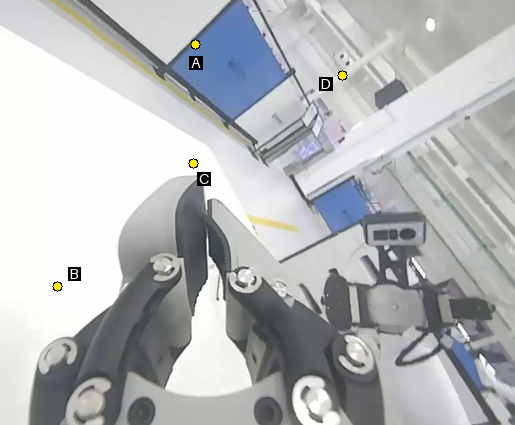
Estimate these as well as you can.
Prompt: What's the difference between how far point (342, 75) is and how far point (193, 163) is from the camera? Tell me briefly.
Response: About 3.66 m.

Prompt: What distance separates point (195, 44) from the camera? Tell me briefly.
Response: It's about 1.96 m away.

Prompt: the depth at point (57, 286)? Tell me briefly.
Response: 0.24 m or so.

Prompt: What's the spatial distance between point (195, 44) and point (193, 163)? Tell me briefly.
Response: Straight line: 1.75 m.

